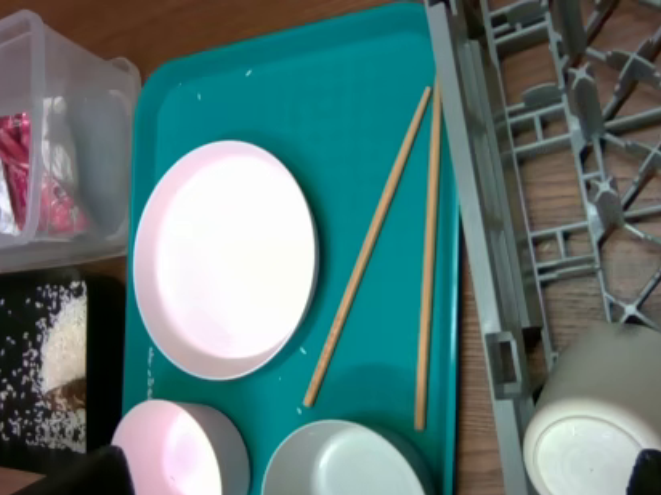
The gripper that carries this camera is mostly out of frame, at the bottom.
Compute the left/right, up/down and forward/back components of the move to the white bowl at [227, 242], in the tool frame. left by 12.4 cm; down by 7.2 cm; forward by 32.5 cm
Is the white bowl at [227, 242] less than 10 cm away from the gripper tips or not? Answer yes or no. no
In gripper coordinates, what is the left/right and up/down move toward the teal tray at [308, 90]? left by 5.5 cm; up by 4.3 cm
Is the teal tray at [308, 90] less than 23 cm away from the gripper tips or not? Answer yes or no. no
